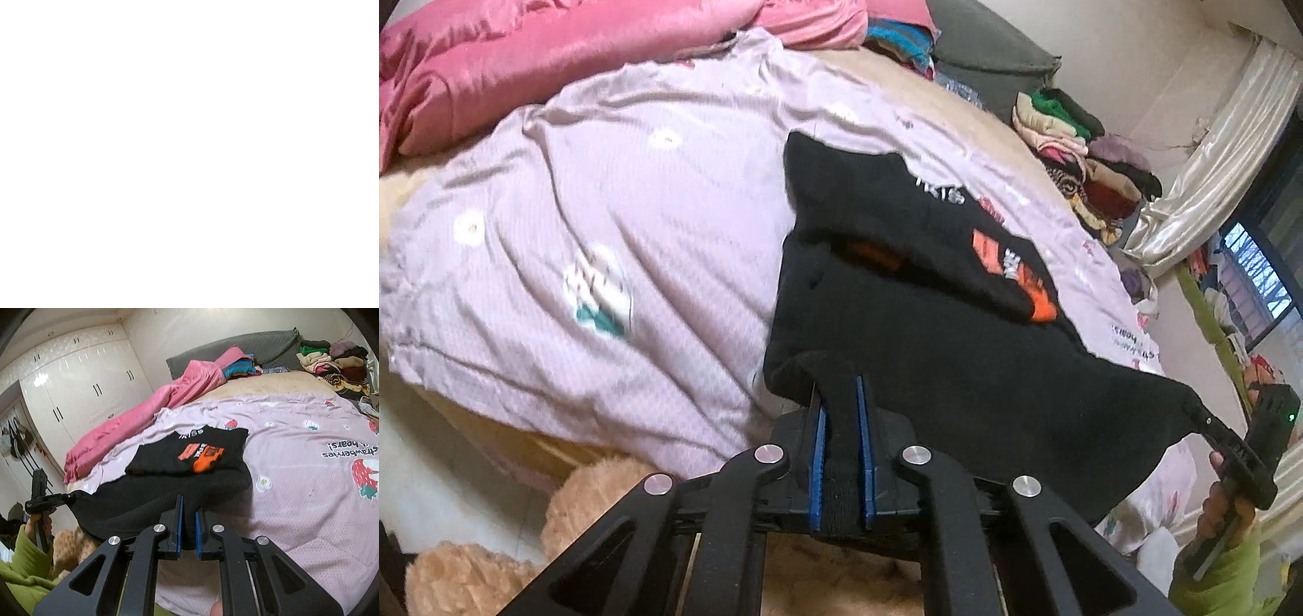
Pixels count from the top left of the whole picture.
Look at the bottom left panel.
Question: Camera-wise, the grey headboard near [260, 348] or pixel [296, 417], which is closer?
Answer: pixel [296, 417]

Question: How far into the scene is pixel [171, 465], counting from the camera in centimetres? Round it. Write numbers in words.
Answer: thirty-eight centimetres

Question: Relative to the camera, is pixel [291, 483] nearer than pixel [165, 491]? (Y/N)
Answer: Y

Question: How far are pixel [296, 417] and the grey headboard near [260, 348] from each other in centimetres? Round it. Write numbers in words.
Answer: one hundred seventy-two centimetres

Question: Compute the depth of pixel [156, 371] in camera coordinates. Use centimetres. Round it. Write numbers in words.
Answer: two hundred forty-three centimetres

